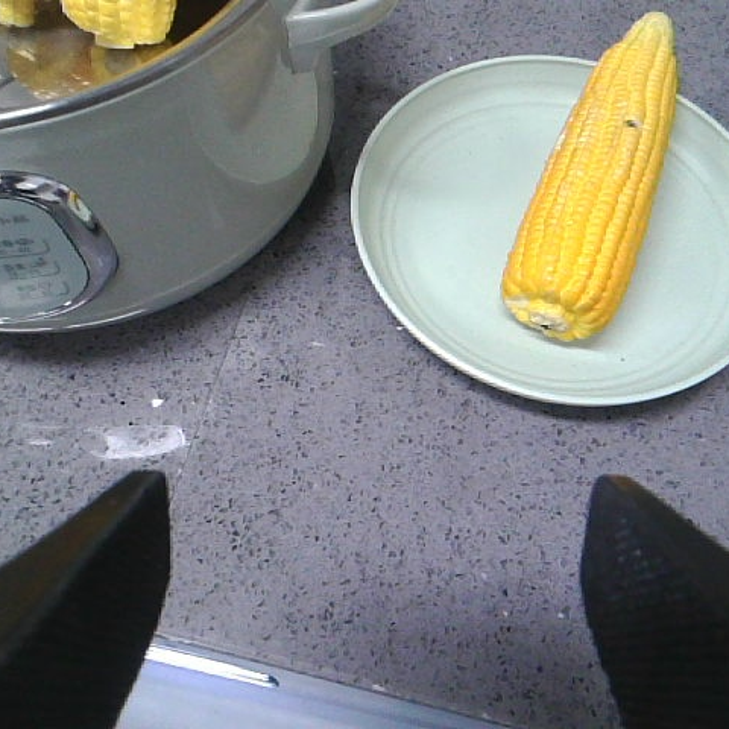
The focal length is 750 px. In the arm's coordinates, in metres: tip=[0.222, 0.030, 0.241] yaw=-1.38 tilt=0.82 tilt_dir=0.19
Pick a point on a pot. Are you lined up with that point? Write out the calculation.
Pot: at (85, 183)
Going straight down, the gripper lands at: (371, 631)
Gap right in the image ≈ -0.094 m
Gap up in the image ≈ 0.125 m
Image right, in the arm's axes = (cos(yaw), sin(yaw)) = (cos(-1.38), sin(-1.38)) = (0.190, -0.982)
Image up, in the arm's axes = (-sin(yaw), cos(yaw)) = (0.982, 0.190)
Move = gap right × image right + gap up × image up = -0.094 × (0.190, -0.982) + 0.125 × (0.982, 0.190) = (0.105, 0.116) m
Goal = tip + move = (0.222, 0.030) + (0.105, 0.116) = (0.327, 0.146) m
Length of the move = √(0.105² + 0.116²) = 0.156 m
Lined up (within 0.02 m)? 0.156 ≥ 0.02, so no
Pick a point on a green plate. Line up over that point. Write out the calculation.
Green plate: at (450, 166)
Going straight down, the gripper lands at: (371, 631)
Gap right in the image ≈ 0.037 m
Gap up in the image ≈ 0.218 m
Image right, in the arm's axes = (cos(yaw), sin(yaw)) = (cos(-1.38), sin(-1.38)) = (0.190, -0.982)
Image up, in the arm's axes = (-sin(yaw), cos(yaw)) = (0.982, 0.190)
Move = gap right × image right + gap up × image up = 0.037 × (0.190, -0.982) + 0.218 × (0.982, 0.190) = (0.221, 0.005) m
Goal = tip + move = (0.222, 0.030) + (0.221, 0.005) = (0.443, 0.035) m
Length of the move = √(0.221² + 0.005²) = 0.221 m
Lined up before moving (within 0.02 m)? 0.221 ≥ 0.02, so no
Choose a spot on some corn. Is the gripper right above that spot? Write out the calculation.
Corn: at (568, 272)
Going straight down, the gripper lands at: (371, 631)
Gap right in the image ≈ 0.078 m
Gap up in the image ≈ 0.133 m
Image right, in the arm's axes = (cos(yaw), sin(yaw)) = (cos(-1.38), sin(-1.38)) = (0.190, -0.982)
Image up, in the arm's axes = (-sin(yaw), cos(yaw)) = (0.982, 0.190)
Move = gap right × image right + gap up × image up = 0.078 × (0.190, -0.982) + 0.133 × (0.982, 0.190) = (0.145, -0.051) m
Goal = tip + move = (0.222, 0.030) + (0.145, -0.051) = (0.367, -0.021) m
Length of the move = √(0.145² + (-0.051)²) = 0.154 m
Lined up (within 0.02 m)? 0.154 ≥ 0.02, so no
